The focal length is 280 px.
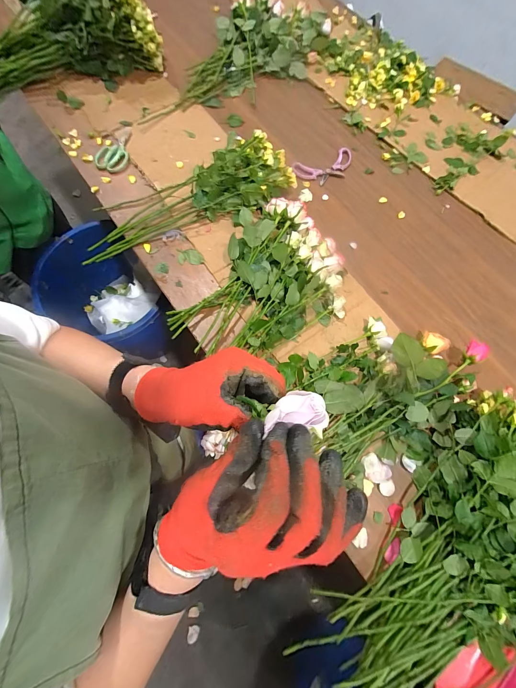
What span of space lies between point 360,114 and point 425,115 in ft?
0.67

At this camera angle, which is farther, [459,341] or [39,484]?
[459,341]

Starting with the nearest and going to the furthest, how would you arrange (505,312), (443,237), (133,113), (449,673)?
(449,673)
(505,312)
(443,237)
(133,113)

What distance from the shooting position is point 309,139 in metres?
0.90

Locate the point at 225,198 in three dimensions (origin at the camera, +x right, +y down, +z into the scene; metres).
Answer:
(-0.089, -0.400, 0.768)

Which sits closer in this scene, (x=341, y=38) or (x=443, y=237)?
(x=443, y=237)

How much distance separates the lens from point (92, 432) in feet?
0.88

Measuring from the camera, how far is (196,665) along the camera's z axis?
107.4 centimetres

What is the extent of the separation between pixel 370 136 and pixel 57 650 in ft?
4.07

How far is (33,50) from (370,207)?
1.23 meters

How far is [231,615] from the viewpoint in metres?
1.12

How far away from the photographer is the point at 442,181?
83.4 cm

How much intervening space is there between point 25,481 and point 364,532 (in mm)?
615

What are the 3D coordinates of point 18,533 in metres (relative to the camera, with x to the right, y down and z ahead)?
(-0.165, 0.130, 0.193)

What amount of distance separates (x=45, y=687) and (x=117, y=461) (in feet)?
0.49

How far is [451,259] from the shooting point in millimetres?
773

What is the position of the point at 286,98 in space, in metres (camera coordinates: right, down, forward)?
(0.097, -0.848, 0.967)

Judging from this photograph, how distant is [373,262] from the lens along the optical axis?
0.77 meters

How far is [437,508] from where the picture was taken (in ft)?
1.81

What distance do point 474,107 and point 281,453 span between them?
1323 millimetres

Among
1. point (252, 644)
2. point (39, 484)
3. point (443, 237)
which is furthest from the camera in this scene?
point (252, 644)

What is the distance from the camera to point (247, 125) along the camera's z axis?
3.004ft

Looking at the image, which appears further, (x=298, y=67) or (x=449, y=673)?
(x=298, y=67)
